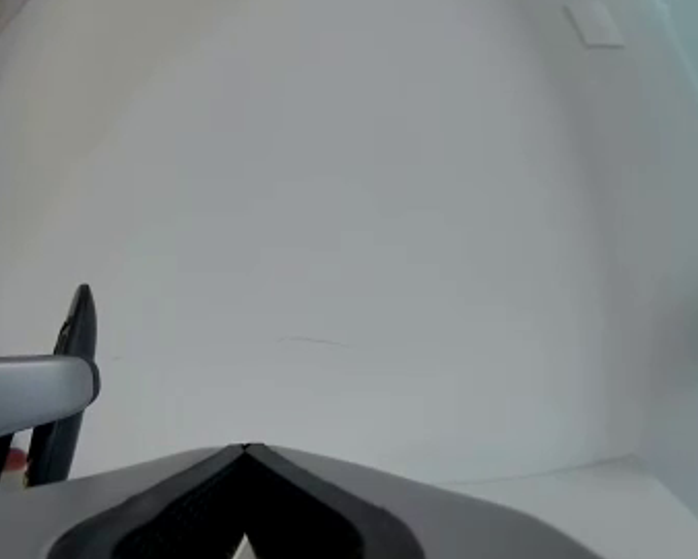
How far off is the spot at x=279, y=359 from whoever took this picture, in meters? The distance between the lens and the spot at x=279, y=359 is 0.486 meters.
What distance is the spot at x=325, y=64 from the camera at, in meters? The estimated depth of the spot at x=325, y=64 from the camera is 0.465 meters.
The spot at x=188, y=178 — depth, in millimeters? Looking through the camera, the spot at x=188, y=178 is about 499 millimeters away.
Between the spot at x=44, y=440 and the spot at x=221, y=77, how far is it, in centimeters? The distance of the spot at x=221, y=77 from the spot at x=44, y=440 is about 61.5 centimeters.
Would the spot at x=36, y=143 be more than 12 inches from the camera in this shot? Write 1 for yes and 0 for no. 1
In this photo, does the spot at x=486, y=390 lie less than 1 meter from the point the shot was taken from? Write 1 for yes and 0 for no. 1
